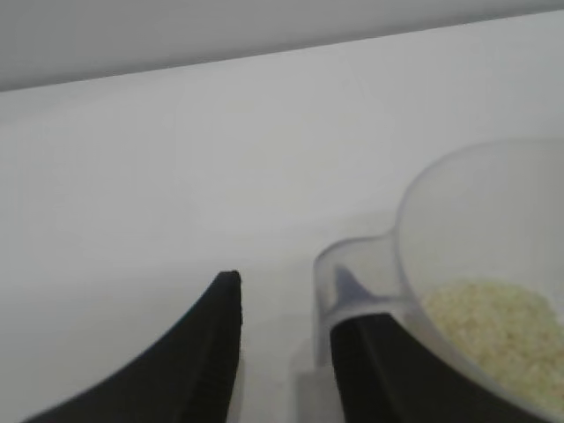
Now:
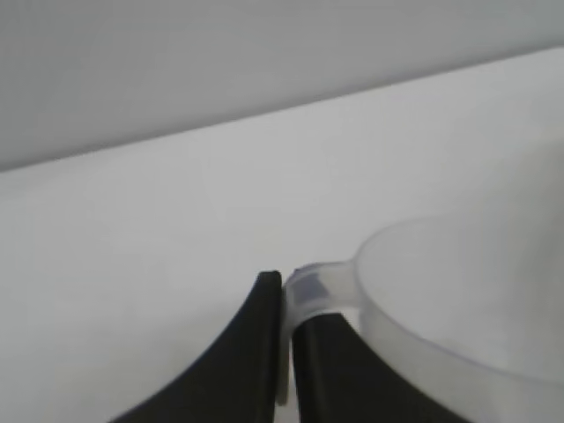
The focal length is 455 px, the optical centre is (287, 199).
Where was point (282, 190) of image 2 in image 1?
[342, 140]
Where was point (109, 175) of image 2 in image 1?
[175, 111]
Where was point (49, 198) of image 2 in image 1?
[118, 127]
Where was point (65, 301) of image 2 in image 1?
[126, 220]
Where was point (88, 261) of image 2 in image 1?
[150, 186]
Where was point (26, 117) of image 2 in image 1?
[103, 48]
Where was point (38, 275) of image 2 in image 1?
[103, 194]
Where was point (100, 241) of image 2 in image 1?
[161, 170]
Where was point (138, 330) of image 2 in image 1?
[191, 253]
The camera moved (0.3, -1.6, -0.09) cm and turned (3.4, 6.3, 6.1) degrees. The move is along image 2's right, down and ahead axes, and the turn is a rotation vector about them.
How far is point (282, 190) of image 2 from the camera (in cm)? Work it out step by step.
In image 1: (342, 140)
Lens distortion: small
With the camera's turn undone = (342, 140) rotated by (-3.4, -6.3, -6.1) degrees = (287, 165)
Shift in y = 165 − 190 = -25 px
Pixels from centre = 165 − 199 = -34 px
Depth = (focal length × move down − pixels from centre × move ahead) ÷ shift = (455 × (-1.6) − (-34) × (-0.09)) ÷ (-25) = (-728 − 3.06) ÷ (-25) = -731.06 ÷ (-25) = 29.2 cm
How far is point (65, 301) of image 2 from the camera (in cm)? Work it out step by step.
In image 1: (126, 220)
Lens distortion: small
With the camera's turn undone = (126, 220) rotated by (-3.4, -6.3, -6.1) degrees = (71, 269)
Shift in y = 269 − 301 = -32 px
Pixels from centre = 269 − 199 = 70 px
Depth = (focal length × move down − pixels from centre × move ahead) ÷ shift = (455 × (-1.6) − 70 × (-0.09)) ÷ (-32) = (-728 − (-6.3)) ÷ (-32) = -721.7 ÷ (-32) = 22.6 cm
